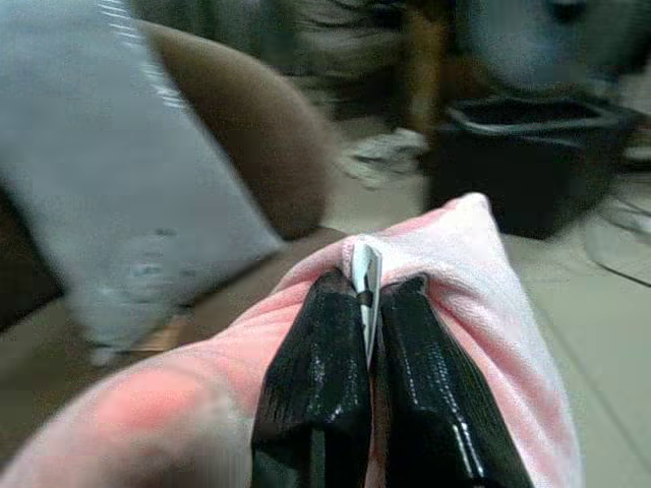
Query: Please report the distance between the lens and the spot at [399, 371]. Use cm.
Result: It's about 6.4 cm away.
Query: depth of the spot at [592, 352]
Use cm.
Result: It's about 93.5 cm away.
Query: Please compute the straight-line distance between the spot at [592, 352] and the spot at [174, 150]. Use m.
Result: The distance is about 0.963 m.
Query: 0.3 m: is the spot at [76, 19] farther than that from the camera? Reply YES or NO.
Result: YES
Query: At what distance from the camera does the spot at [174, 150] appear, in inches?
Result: Around 19.8 in.
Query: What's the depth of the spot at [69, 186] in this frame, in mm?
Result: The spot at [69, 186] sits about 449 mm away.
